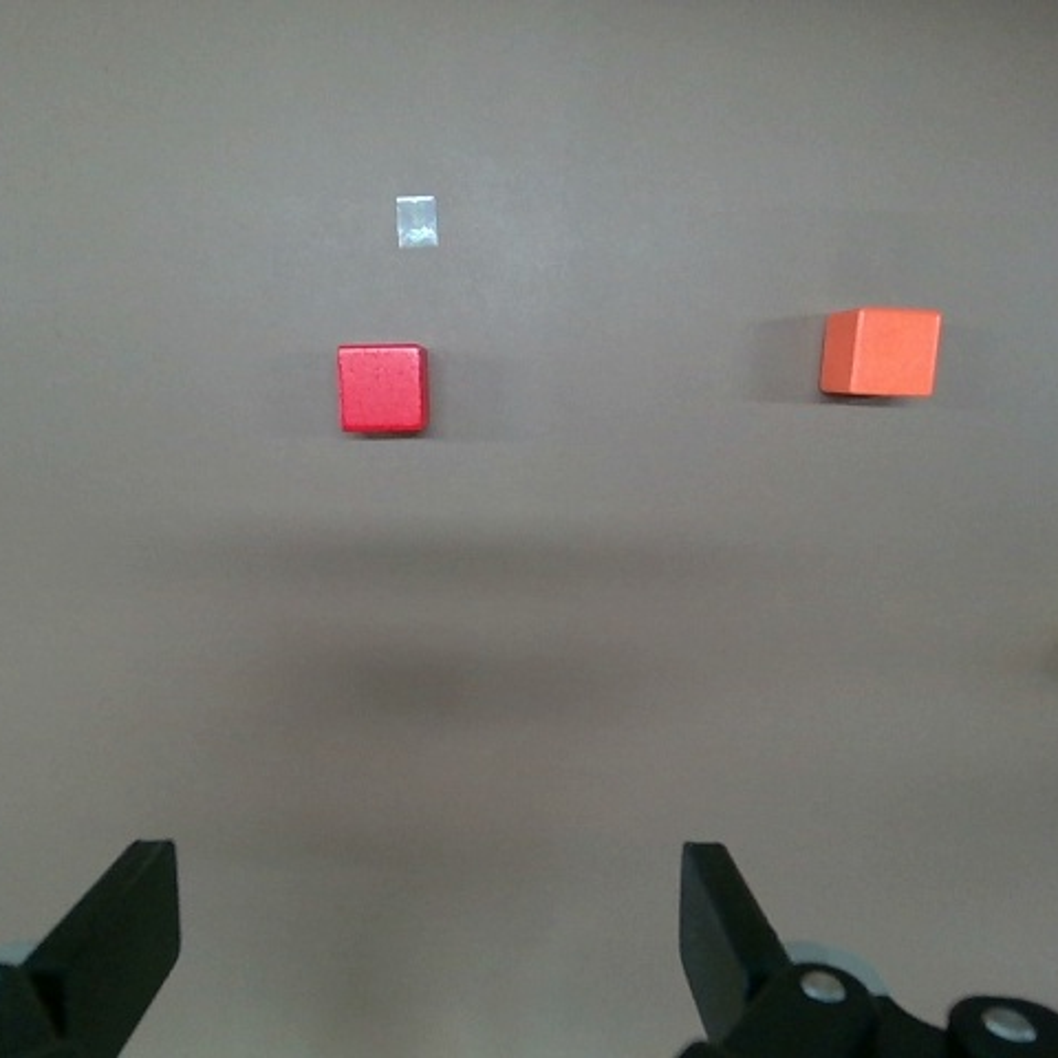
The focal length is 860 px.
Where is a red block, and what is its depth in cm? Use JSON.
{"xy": [382, 380], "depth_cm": 49.4}
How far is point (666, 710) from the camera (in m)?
0.590
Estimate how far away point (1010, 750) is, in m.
0.599
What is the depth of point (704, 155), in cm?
51.5
